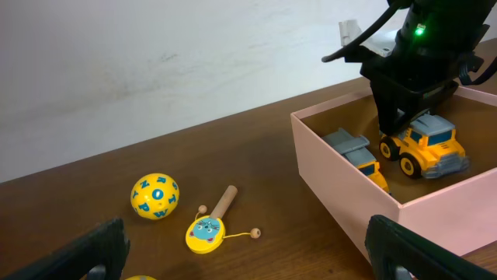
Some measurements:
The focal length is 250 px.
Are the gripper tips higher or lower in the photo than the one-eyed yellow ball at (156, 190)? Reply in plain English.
The gripper tips are lower in the photo.
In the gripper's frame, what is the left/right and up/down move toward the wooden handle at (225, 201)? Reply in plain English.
To line the gripper up with the wooden handle at (225, 201) in its own frame, it should move 3 centimetres to the left and 16 centimetres down.
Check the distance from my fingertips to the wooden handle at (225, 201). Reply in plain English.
The wooden handle at (225, 201) sits 26 centimetres from the gripper's fingertips.
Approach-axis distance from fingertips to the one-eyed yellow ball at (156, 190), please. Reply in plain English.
Only counting the approach direction, the one-eyed yellow ball at (156, 190) is forward of the fingertip plane by 20 centimetres.
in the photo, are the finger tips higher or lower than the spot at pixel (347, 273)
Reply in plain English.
The finger tips are higher in the photo.
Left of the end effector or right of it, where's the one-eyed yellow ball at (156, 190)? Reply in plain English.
Horizontally, the one-eyed yellow ball at (156, 190) is offset from the gripper to the left.
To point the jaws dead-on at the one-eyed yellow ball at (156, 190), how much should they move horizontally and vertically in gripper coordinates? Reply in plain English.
Aligning the claw with the one-eyed yellow ball at (156, 190) in the tool frame takes 12 centimetres to the left and 13 centimetres down.
